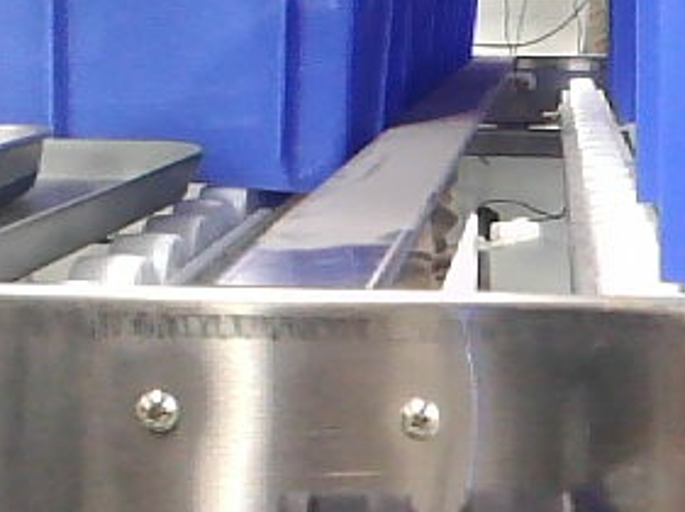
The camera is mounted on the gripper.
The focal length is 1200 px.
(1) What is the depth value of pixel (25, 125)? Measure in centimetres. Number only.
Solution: 53.2
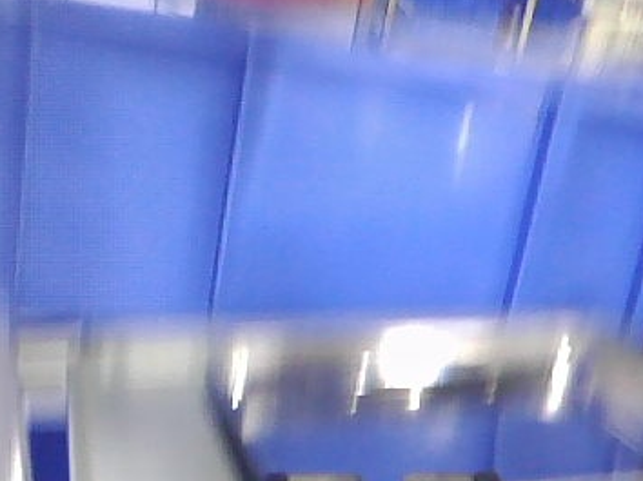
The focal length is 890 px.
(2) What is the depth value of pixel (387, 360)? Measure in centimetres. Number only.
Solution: 52.3
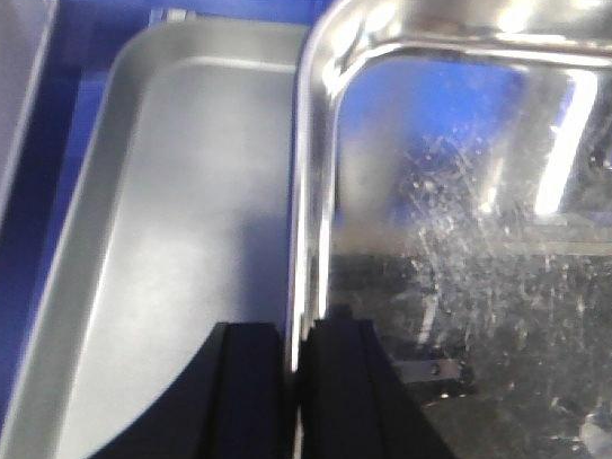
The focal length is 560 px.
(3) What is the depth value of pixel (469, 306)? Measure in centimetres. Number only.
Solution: 16.8
